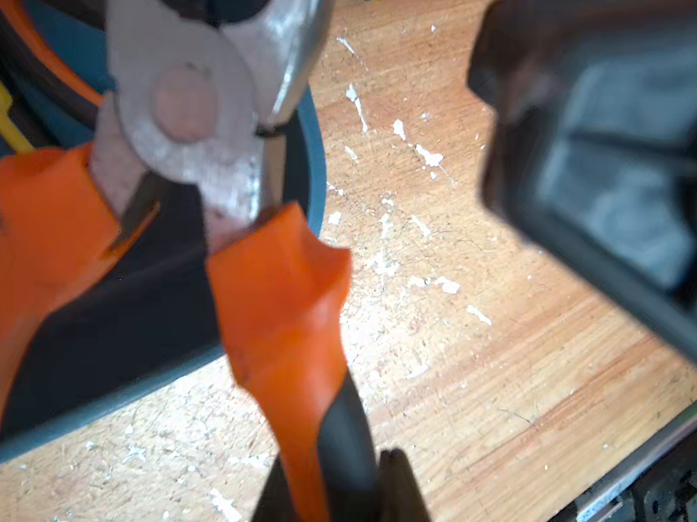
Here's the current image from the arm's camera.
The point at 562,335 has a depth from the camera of 28.4 centimeters.
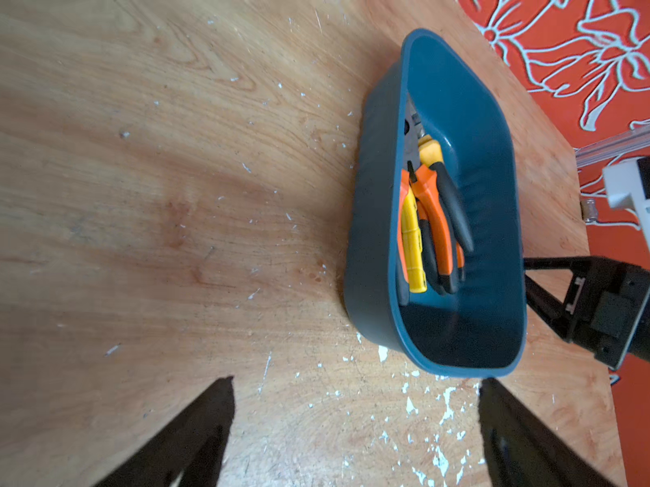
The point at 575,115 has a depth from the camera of 57.1 centimeters.
